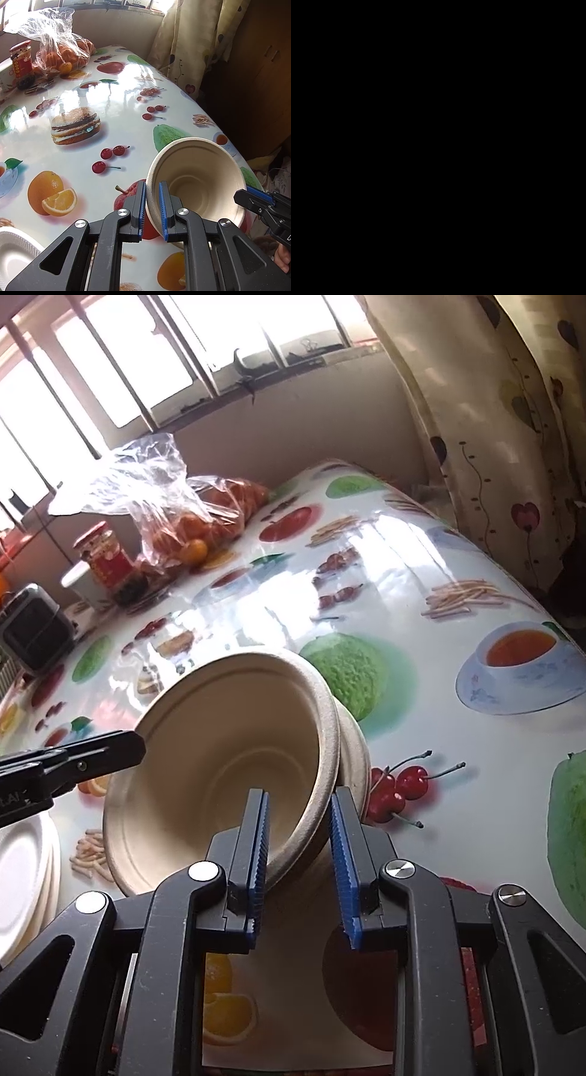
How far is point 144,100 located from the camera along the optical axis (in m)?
0.30

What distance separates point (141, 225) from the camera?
7.0cm

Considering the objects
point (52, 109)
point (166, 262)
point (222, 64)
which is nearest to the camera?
point (166, 262)

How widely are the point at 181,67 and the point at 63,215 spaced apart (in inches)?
22.83

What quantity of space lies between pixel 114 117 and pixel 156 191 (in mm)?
173

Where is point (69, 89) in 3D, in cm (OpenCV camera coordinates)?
(-18.3, -13.5, 27.6)

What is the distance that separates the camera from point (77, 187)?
166 millimetres

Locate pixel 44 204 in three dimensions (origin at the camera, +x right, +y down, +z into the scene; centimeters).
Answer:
(-13.9, 7.9, 13.8)

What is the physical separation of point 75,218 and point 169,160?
0.458ft

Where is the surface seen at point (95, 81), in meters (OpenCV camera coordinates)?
(-0.130, -0.167, 0.313)

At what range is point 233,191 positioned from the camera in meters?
0.14

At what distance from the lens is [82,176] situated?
0.580ft

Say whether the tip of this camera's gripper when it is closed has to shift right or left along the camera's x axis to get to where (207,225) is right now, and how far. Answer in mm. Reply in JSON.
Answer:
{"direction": "right", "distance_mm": 32}

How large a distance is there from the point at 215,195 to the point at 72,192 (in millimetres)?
194

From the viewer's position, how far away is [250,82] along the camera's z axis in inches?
23.68

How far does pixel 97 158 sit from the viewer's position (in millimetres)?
200

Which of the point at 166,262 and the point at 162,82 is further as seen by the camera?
the point at 162,82

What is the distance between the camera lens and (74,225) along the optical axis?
62 millimetres

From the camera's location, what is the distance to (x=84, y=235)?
56 mm

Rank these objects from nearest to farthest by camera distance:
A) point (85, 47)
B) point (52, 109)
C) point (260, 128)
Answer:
point (52, 109) < point (85, 47) < point (260, 128)

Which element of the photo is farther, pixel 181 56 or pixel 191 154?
pixel 181 56

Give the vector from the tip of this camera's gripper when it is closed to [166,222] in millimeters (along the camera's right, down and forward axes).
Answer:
(7, 5, -59)

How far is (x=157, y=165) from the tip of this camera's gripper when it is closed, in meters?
0.02

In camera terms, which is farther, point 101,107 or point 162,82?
point 162,82

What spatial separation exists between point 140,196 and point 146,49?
771mm

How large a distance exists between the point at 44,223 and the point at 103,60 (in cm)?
47.6

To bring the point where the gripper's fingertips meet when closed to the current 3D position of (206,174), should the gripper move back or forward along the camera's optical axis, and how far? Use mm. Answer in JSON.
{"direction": "forward", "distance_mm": 39}
